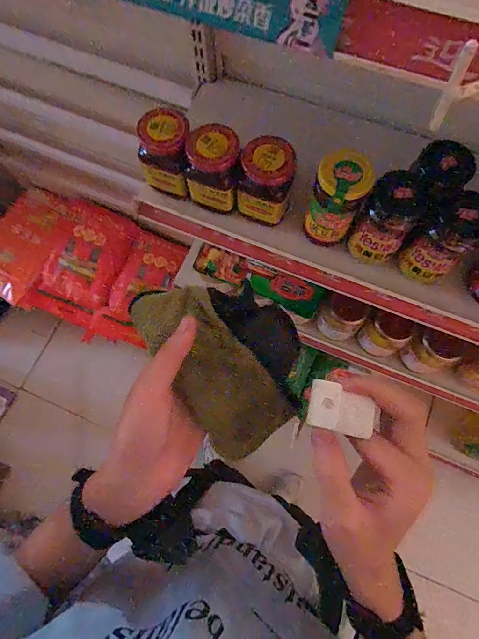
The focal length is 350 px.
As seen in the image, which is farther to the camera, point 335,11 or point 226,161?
point 226,161

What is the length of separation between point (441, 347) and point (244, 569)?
0.570m

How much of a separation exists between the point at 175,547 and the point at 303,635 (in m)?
0.140

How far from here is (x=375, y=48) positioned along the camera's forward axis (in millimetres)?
223

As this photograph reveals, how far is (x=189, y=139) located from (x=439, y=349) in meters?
0.600

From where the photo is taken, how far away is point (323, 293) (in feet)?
2.237

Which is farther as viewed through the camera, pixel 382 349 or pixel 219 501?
pixel 382 349

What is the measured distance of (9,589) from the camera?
11.08 inches

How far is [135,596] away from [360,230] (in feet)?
1.524

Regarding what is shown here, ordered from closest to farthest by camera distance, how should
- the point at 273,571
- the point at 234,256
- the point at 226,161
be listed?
the point at 273,571 < the point at 226,161 < the point at 234,256

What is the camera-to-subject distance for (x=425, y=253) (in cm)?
45.0

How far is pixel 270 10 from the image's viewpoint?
8.91 inches

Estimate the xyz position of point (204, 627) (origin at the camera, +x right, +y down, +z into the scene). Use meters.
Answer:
(-0.025, 0.222, 0.253)

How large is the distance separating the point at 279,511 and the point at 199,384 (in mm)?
319

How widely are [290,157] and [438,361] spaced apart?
524 millimetres

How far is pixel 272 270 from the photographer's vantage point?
705 millimetres

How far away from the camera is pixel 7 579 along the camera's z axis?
0.286 meters

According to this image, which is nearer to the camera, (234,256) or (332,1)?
(332,1)

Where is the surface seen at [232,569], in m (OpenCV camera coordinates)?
(-0.006, 0.234, 0.327)

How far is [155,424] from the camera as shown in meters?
0.240

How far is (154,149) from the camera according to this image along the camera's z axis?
0.479 metres

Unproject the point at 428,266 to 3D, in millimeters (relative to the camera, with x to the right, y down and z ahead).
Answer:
(247, -69, 462)

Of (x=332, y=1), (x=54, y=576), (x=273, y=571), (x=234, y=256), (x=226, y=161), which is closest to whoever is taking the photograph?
(x=332, y=1)
